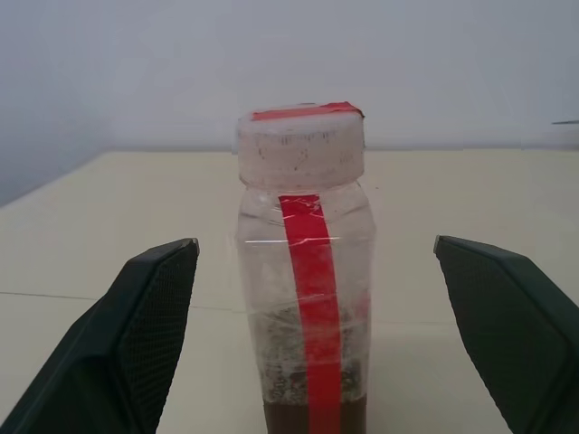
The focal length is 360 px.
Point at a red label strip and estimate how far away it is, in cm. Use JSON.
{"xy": [306, 231], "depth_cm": 9.6}
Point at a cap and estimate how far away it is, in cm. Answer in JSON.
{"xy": [304, 146], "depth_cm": 9.0}
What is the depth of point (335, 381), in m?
0.13
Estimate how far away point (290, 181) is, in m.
0.10
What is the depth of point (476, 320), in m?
0.08
